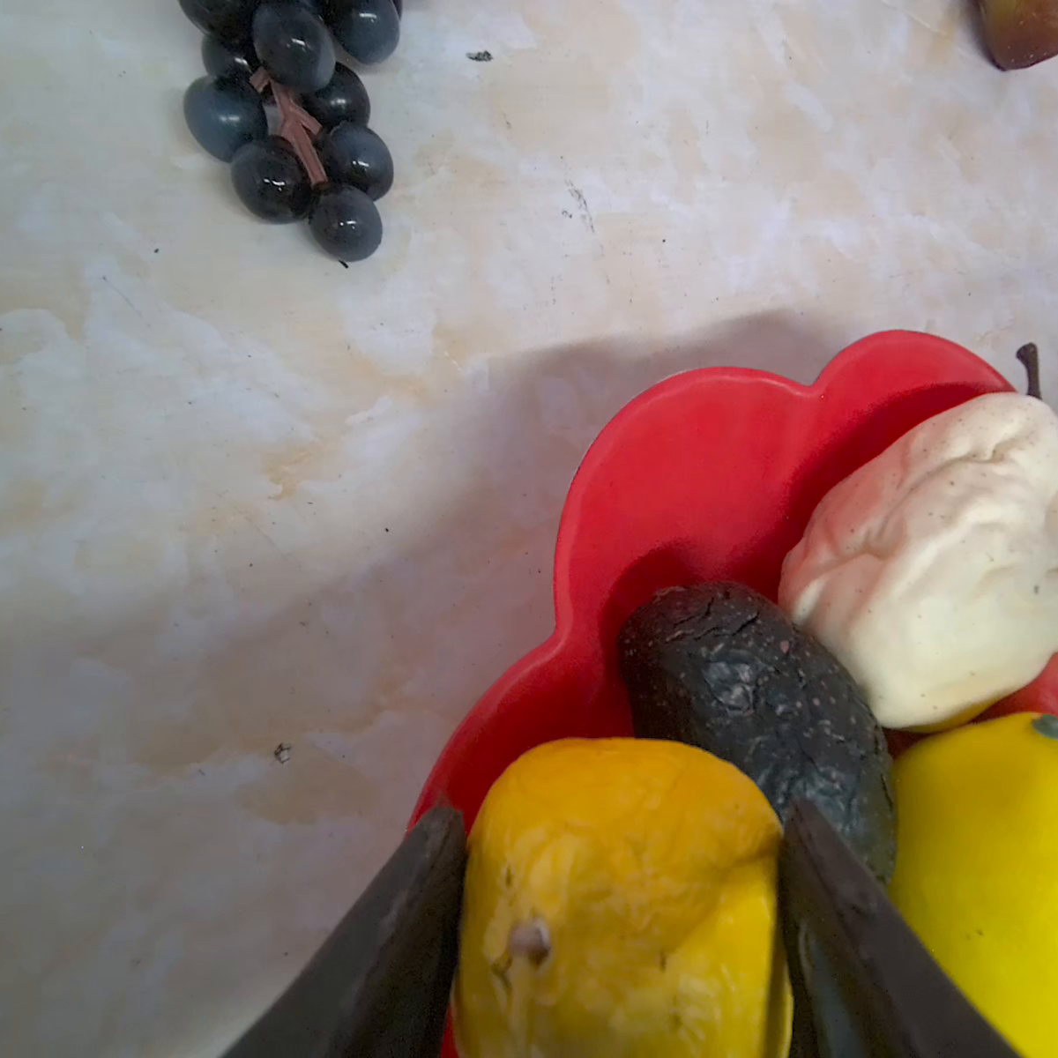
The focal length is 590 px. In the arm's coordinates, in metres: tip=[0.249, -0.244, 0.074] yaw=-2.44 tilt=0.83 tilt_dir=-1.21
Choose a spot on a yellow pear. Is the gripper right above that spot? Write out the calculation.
Yellow pear: pixel (612, 897)
Going straight down, the gripper lands at: (613, 842)
Offset right in the picture ≈ -0.007 m
Offset up in the picture ≈ -0.002 m
Picture right, in the arm's axes = (cos(yaw), sin(yaw)) = (cos(-2.44), sin(-2.44)) = (-0.764, -0.645)
Picture up, in the arm's axes = (-sin(yaw), cos(yaw)) = (0.645, -0.764)
Move = offset right × picture right + offset up × picture up = -0.007 × (-0.764, -0.645) + (-0.002) × (0.645, -0.764) = (0.004, 0.006) m
Goal = tip + move = (0.249, -0.244) + (0.004, 0.006) = (0.253, -0.238) m
Length of the move = √(0.004² + 0.006²) = 0.007 m
Lined up (within 0.02 m)? 0.007 < 0.02, so yes
